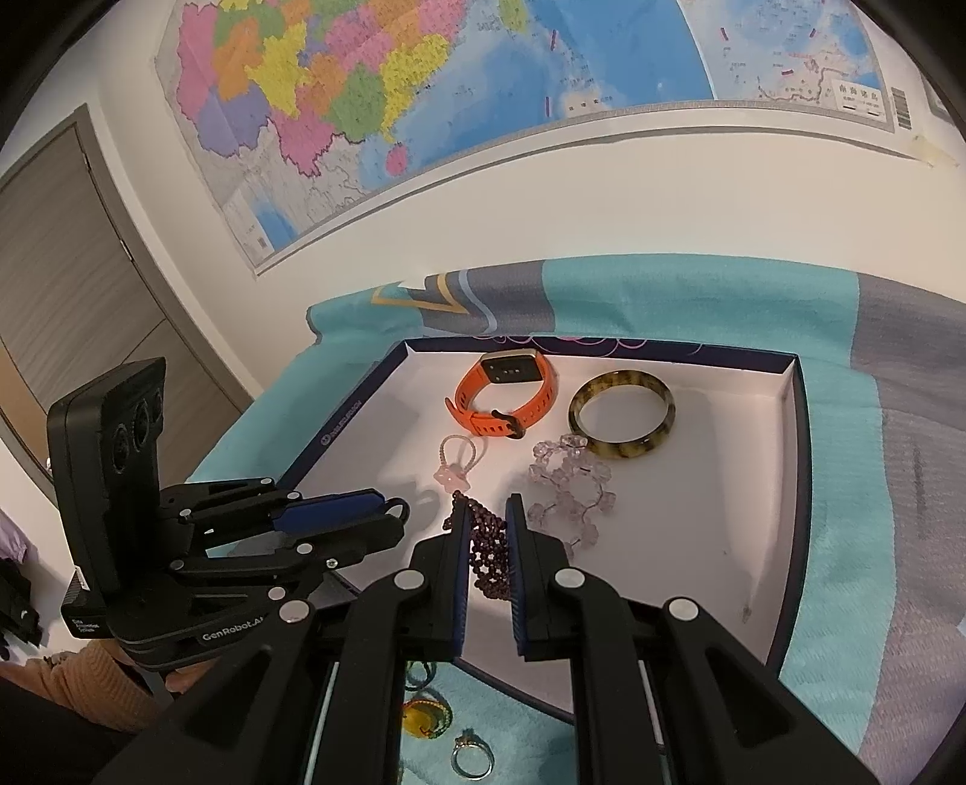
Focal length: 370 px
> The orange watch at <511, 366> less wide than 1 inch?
No
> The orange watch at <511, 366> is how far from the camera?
Approx. 9.8 inches
